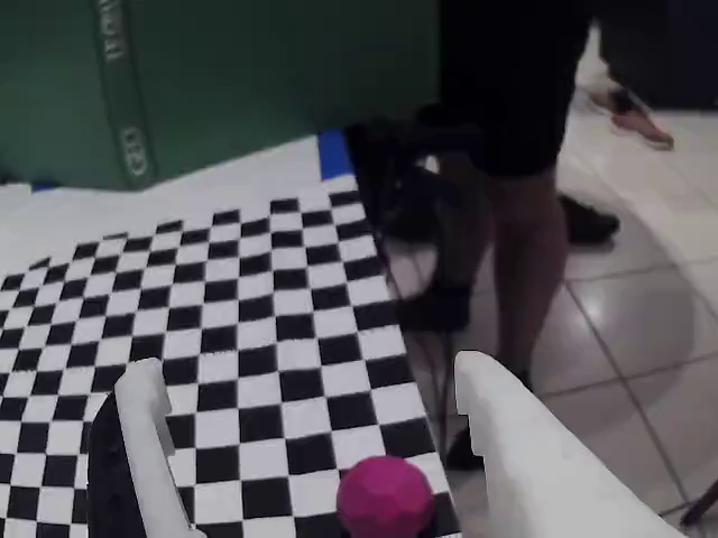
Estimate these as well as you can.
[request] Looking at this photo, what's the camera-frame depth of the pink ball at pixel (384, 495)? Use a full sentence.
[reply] The distance from the camera to the pink ball at pixel (384, 495) is 7.4 inches.
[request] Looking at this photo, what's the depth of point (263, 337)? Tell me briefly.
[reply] The distance from the camera to point (263, 337) is 11.7 inches.
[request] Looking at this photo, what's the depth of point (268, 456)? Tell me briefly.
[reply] The distance from the camera to point (268, 456) is 9.4 inches.
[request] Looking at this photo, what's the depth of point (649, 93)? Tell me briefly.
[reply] The distance from the camera to point (649, 93) is 95.7 inches.
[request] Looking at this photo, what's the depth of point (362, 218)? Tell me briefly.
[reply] The distance from the camera to point (362, 218) is 15.2 inches.
